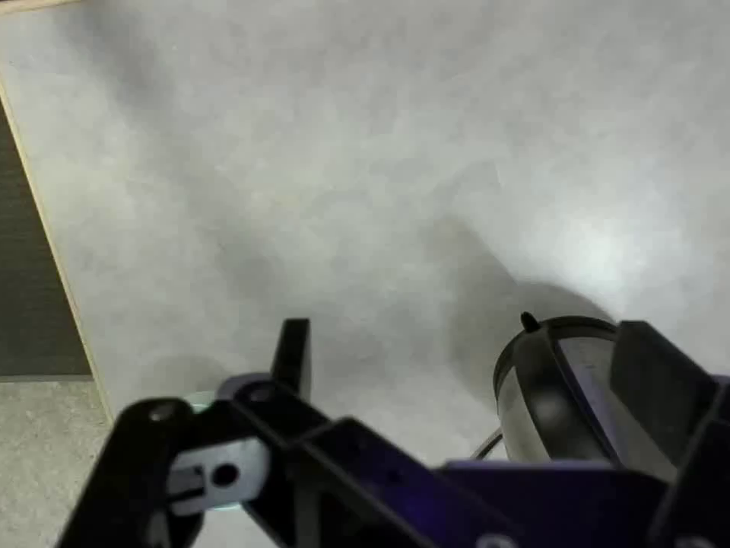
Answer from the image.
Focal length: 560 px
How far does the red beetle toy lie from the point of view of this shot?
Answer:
I don't see any red beetle toy in this image.
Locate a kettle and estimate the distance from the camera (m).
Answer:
(547, 387), 0.414 m
